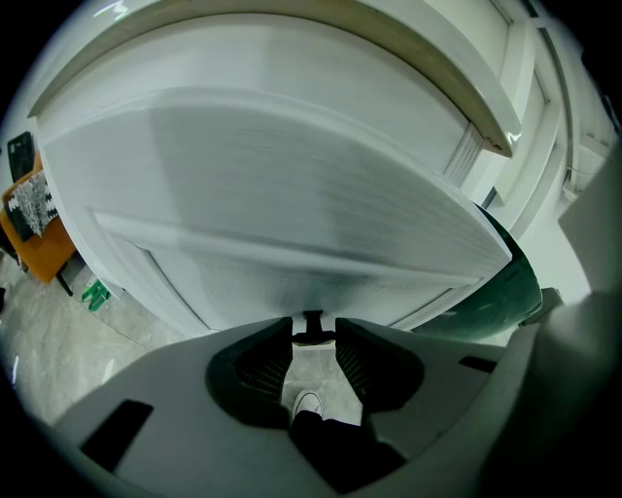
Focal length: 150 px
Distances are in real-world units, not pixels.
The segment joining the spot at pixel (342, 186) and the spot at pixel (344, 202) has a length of 0.6 centimeters.
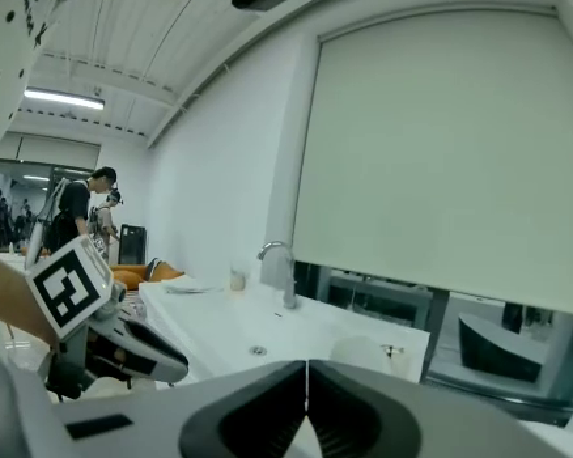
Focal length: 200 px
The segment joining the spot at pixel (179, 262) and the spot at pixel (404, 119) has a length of 198.8 centimeters.
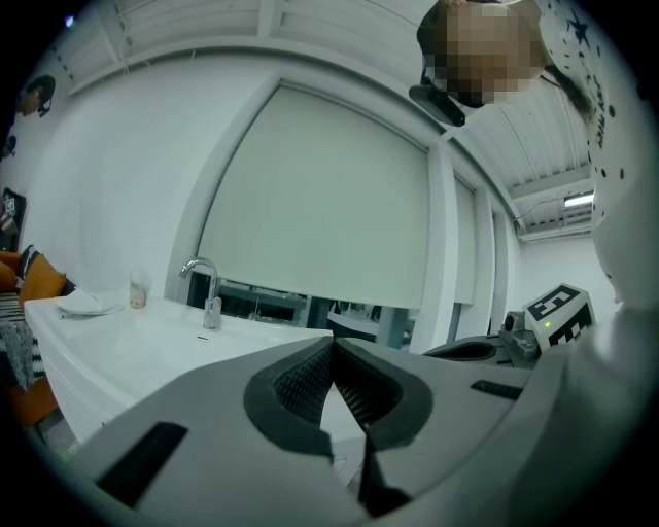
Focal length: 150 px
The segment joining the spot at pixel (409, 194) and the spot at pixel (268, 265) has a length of 117.8 centimeters.
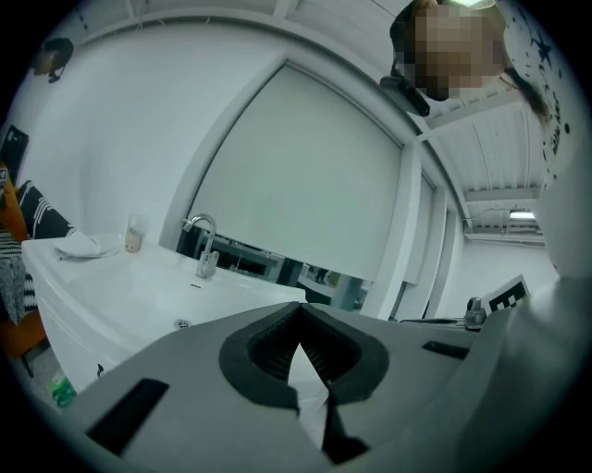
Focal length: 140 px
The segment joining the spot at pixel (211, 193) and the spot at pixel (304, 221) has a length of 60.2 centimeters.
